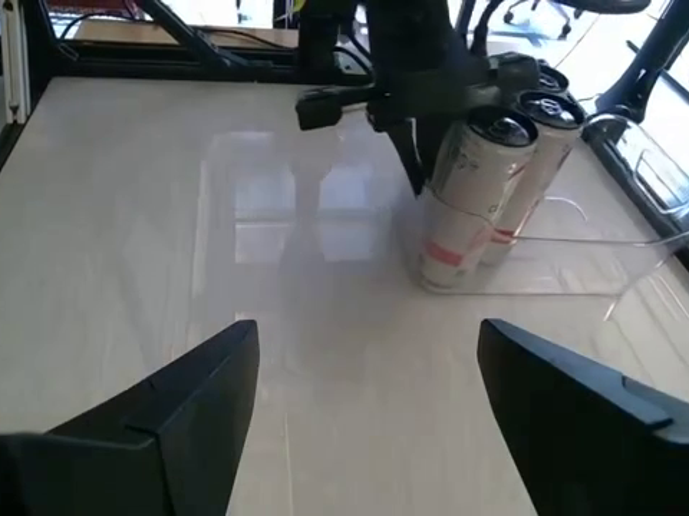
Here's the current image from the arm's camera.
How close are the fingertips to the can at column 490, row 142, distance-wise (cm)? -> 27 cm
